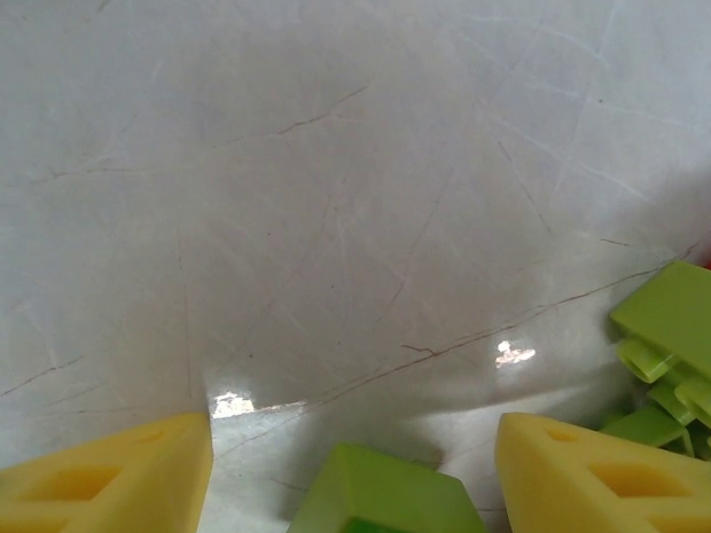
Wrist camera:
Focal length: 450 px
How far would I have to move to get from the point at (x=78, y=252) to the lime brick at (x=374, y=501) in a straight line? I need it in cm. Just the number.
6.9

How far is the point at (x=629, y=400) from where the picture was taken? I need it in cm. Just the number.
10.9

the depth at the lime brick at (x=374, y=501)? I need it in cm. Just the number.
7.9

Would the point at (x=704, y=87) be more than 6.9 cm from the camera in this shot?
yes

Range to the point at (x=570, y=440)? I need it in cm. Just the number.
7.6

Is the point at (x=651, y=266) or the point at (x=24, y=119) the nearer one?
point at (x=24, y=119)

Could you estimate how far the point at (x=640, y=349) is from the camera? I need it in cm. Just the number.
9.5

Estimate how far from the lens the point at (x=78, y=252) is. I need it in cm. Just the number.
7.9

